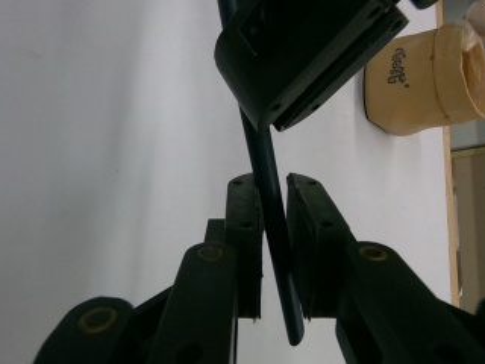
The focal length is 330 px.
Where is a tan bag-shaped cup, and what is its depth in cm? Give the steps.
Position in the image: (425, 78)
Edge pixels: (415, 36), (434, 125)
Apparent size = √((434 - 415)² + (125 - 36)²) = 91 px
Physical size ≈ 7.3 cm
Distance = focal length · physical size / apparent size = 330 · 7.3 / 91 = 26.5 cm
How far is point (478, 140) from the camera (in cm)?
126.9
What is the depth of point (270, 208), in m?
0.082
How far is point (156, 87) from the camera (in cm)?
15.7
